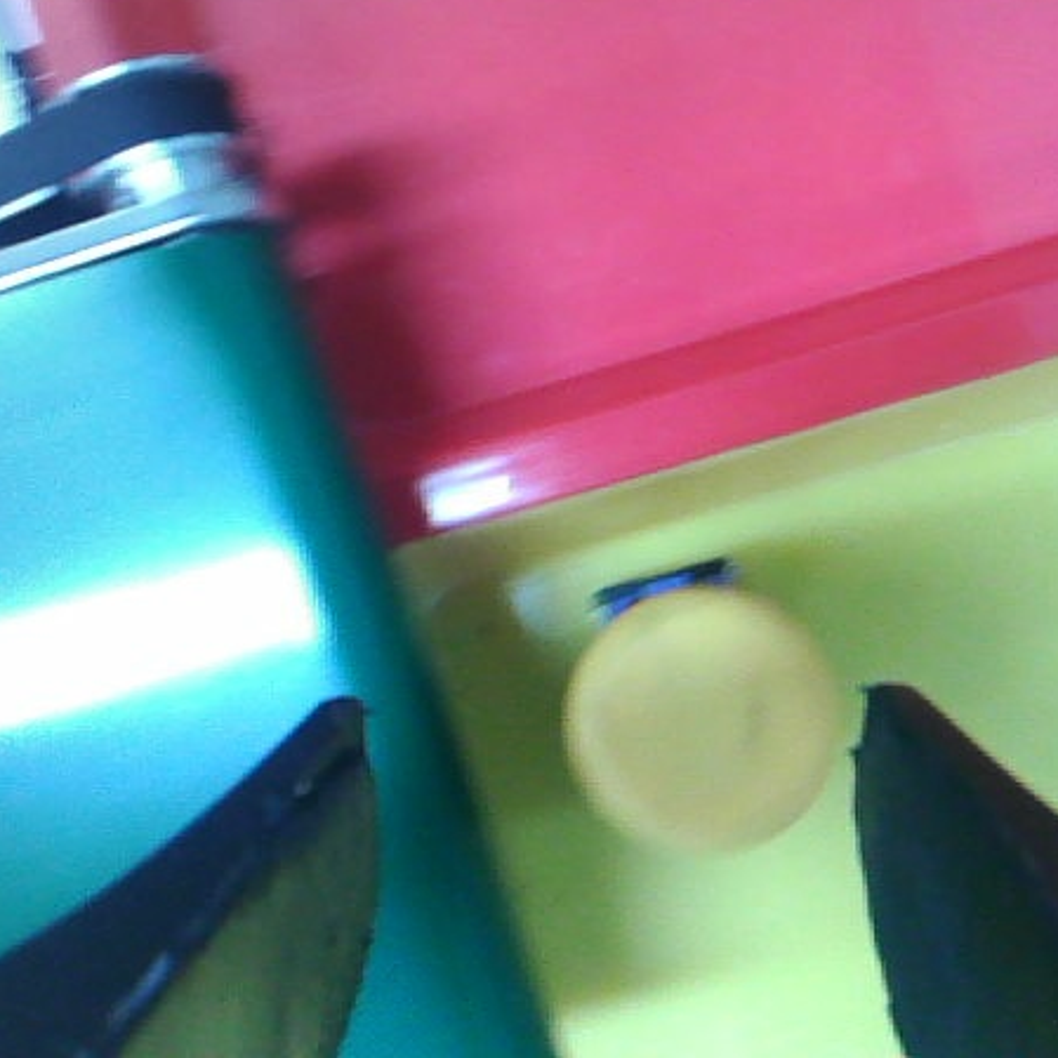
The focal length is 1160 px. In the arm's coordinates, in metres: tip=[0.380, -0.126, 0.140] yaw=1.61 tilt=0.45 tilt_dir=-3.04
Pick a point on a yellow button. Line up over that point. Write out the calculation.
Yellow button: pixel (705, 703)
Spot straight below the gripper: (650, 723)
Error right in the picture ≈ 0.008 m
Error up in the picture ≈ 0.003 m
Picture right, in the arm's axes = (cos(yaw), sin(yaw)) = (cos(1.61), sin(1.61)) = (-0.039, 0.999)
Picture up, in the arm's axes = (-sin(yaw), cos(yaw)) = (-0.999, -0.039)
Move = error right * picture right + error up * picture up = 0.008 * (-0.039, 0.999) + 0.003 * (-0.999, -0.039) = (-0.003, 0.008) m
Target = tip + move = (0.380, -0.126) + (-0.003, 0.008) = (0.377, -0.118) m
Distance to move = sqrt((-0.003)^2 + 0.008^2) = 0.009 m
Lined up before moving (within 0.02 m)? 0.009 < 0.02, so yes
